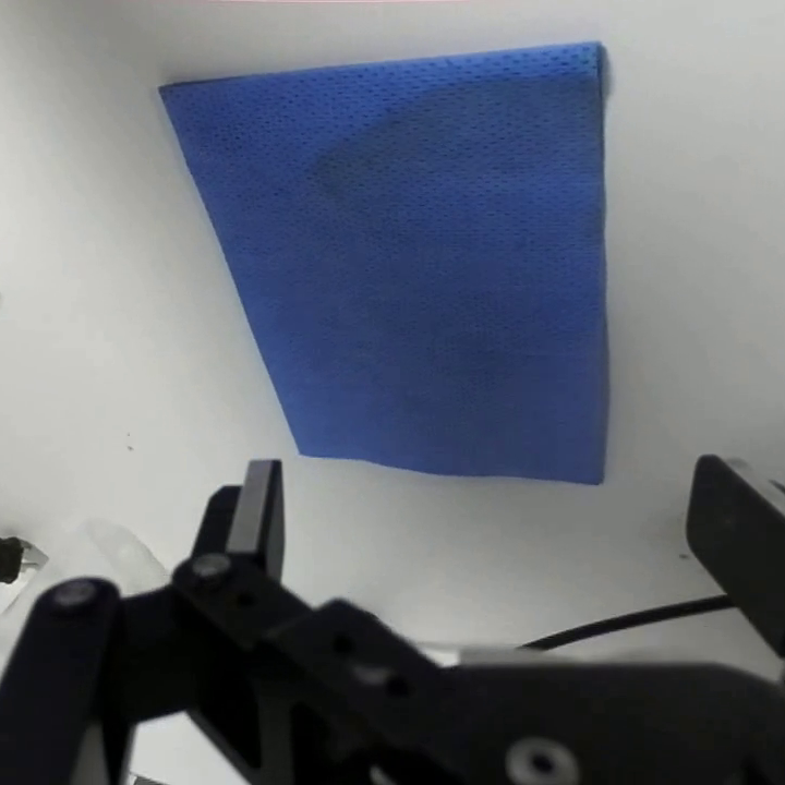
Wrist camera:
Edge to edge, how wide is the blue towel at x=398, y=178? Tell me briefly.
Around 19.3 cm, I'd say.
